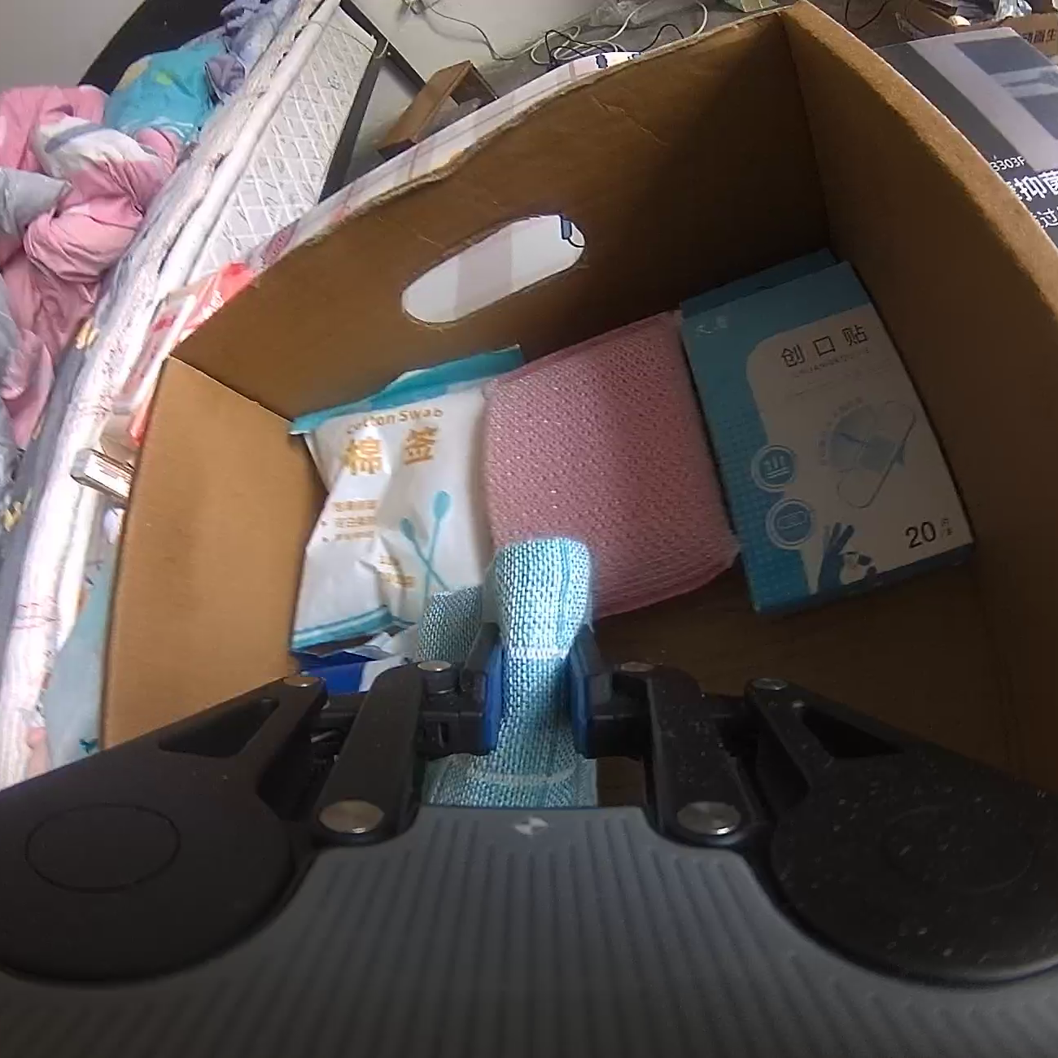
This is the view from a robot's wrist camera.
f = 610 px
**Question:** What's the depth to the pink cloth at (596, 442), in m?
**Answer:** 0.210 m

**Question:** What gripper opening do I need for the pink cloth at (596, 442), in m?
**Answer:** 0.082 m

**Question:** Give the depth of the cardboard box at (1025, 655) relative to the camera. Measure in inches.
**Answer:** 4.6 in

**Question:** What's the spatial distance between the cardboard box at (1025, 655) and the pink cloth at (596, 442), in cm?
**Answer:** 15.5 cm

